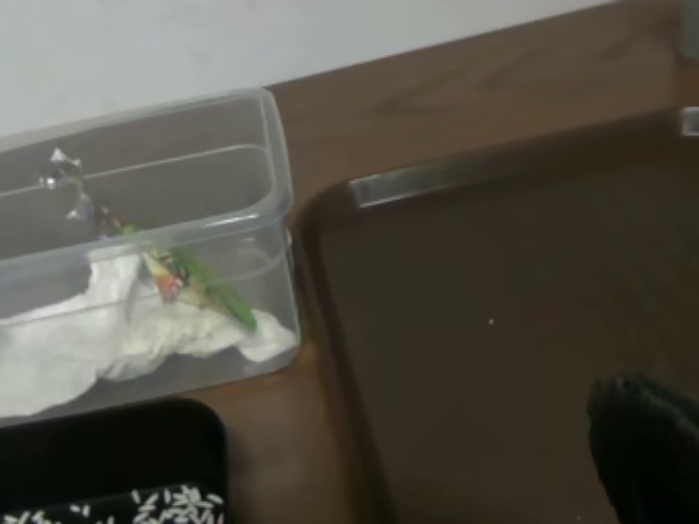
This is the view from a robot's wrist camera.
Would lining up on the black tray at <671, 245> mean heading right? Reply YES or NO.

YES

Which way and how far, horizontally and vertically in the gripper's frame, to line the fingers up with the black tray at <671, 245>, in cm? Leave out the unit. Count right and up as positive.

(20.6, -11.4)

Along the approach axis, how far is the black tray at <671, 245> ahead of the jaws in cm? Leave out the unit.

22.5

